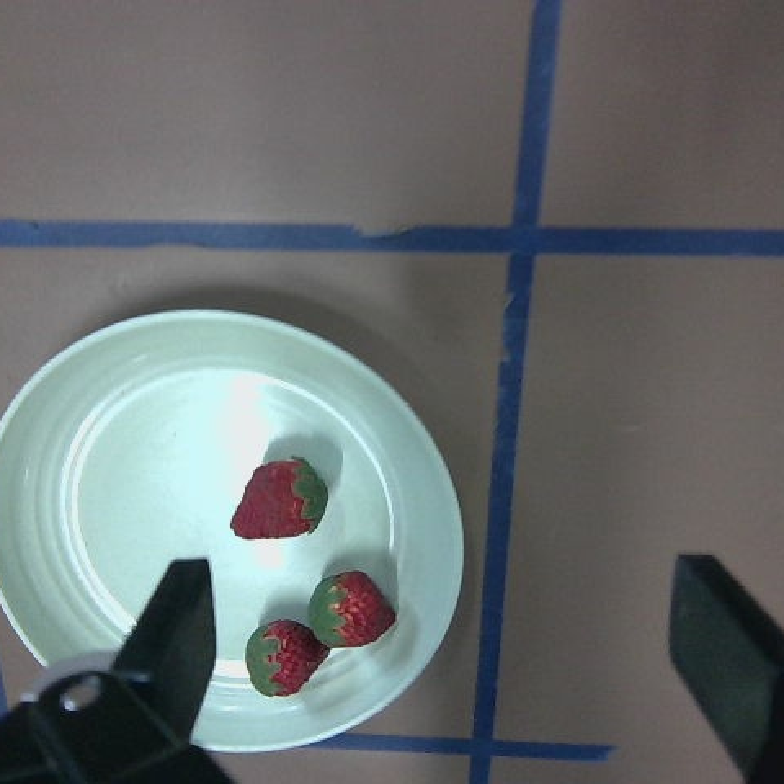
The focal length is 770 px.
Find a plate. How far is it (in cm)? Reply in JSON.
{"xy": [128, 449], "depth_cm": 31.5}
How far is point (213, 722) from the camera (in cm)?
34.8
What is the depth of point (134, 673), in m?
0.11
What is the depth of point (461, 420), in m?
0.31
